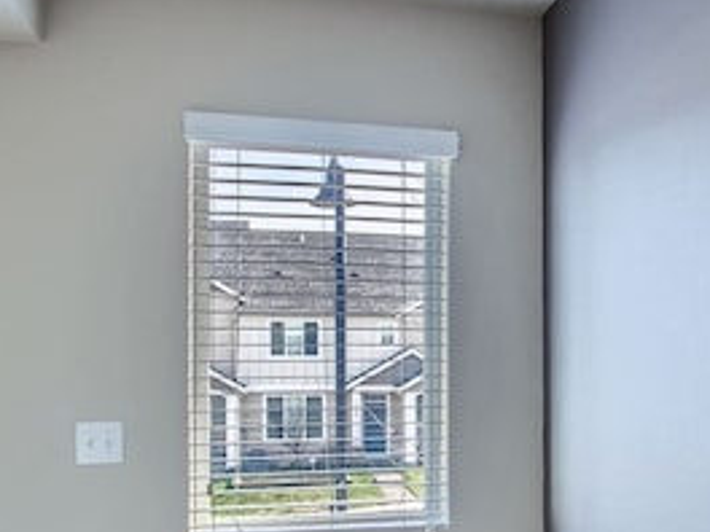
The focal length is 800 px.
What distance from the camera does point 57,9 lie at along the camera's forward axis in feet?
7.93

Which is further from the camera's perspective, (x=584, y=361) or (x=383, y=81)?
(x=383, y=81)

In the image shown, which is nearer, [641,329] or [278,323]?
[641,329]

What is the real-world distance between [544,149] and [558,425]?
857 millimetres

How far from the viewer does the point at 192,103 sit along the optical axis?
2427 mm

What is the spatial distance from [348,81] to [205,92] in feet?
1.30

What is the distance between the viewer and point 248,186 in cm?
239

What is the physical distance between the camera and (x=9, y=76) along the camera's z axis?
2.39 m

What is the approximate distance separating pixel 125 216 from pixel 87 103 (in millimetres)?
312

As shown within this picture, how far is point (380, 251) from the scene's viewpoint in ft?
7.89

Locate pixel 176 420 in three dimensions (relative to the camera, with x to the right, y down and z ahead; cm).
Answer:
(-48, 44, 231)

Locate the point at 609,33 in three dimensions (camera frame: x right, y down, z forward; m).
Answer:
(0.66, -0.59, 2.05)

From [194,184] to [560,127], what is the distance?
105cm

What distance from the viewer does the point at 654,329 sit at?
1.72 m

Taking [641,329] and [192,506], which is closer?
[641,329]

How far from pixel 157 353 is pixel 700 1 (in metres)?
1.64

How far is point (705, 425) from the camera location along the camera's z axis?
4.87 ft

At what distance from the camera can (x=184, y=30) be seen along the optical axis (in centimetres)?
245

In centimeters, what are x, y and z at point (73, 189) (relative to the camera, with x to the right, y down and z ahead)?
(-73, -19, 238)

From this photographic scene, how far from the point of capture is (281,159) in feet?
7.90

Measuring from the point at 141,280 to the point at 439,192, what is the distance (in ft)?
2.88
